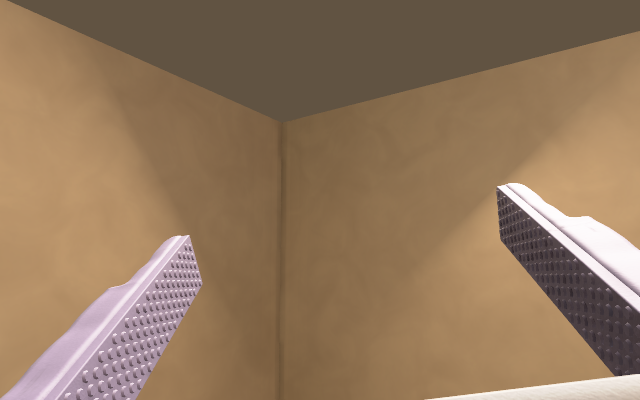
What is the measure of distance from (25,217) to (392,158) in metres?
2.337

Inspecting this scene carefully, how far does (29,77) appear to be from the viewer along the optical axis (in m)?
2.528

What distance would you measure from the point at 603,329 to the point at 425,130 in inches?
135.92

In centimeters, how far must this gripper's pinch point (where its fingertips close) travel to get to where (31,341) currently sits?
269.5

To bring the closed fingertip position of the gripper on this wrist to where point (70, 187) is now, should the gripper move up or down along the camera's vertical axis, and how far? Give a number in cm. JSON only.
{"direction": "up", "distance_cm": 8.3}

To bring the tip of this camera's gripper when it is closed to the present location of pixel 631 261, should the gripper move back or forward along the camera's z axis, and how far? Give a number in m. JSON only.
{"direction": "back", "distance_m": 0.085}

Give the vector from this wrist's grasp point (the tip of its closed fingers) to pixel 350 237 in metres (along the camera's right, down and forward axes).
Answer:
(0.220, 0.267, 3.475)

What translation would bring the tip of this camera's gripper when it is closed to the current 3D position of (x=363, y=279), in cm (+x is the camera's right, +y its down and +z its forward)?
(30.7, 56.4, 335.7)

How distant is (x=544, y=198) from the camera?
2.947 meters

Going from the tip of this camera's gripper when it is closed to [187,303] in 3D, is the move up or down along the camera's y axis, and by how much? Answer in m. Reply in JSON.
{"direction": "down", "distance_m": 0.026}

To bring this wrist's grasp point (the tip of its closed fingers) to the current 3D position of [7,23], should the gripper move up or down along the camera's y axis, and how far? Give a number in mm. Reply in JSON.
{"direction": "up", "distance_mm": 907}

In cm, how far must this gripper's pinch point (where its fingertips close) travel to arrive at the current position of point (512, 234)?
6.7

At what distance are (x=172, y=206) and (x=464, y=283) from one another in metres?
1.955

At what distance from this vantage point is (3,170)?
7.796 ft

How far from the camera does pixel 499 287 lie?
9.894 feet

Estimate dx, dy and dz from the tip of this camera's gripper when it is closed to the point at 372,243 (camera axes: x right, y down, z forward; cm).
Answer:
(37.3, 30.2, 336.1)

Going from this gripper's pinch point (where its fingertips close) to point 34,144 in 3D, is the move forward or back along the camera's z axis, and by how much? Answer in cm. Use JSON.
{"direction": "forward", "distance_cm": 230.4}

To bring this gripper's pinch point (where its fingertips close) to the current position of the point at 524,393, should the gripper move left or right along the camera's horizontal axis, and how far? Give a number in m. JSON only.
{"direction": "right", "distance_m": 0.020}

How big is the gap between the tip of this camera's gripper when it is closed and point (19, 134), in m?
2.736

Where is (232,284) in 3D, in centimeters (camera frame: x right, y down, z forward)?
(-63.6, 61.4, 355.5)
